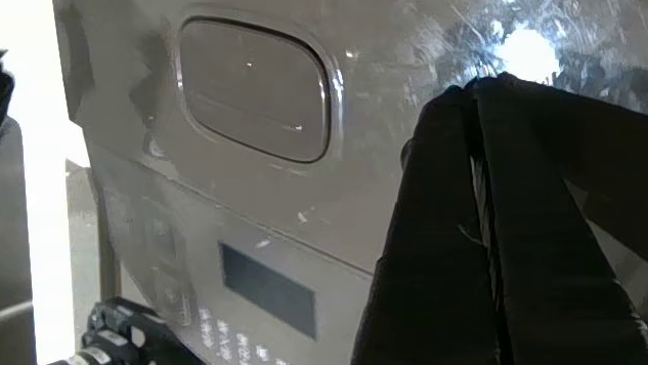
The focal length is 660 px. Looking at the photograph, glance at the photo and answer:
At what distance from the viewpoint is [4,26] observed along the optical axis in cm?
84.3

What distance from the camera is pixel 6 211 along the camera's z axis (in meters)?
1.29

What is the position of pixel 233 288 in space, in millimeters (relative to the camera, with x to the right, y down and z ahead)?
(-29, 34, 225)

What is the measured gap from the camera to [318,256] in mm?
184

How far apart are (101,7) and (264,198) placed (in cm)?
9.4

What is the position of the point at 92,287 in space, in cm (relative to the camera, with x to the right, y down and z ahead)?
(-28.1, 12.8, 87.4)

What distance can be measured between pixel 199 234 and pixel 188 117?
1.66 inches

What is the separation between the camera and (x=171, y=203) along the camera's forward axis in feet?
0.79

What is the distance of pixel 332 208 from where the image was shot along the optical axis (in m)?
0.17

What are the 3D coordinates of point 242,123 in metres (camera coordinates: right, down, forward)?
(-0.023, -0.017, 0.193)

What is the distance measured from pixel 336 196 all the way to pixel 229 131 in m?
0.05

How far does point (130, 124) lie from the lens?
0.24m

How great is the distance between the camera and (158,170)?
23.9 cm

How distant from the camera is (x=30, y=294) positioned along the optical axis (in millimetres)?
1358

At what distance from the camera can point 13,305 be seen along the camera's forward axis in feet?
4.43
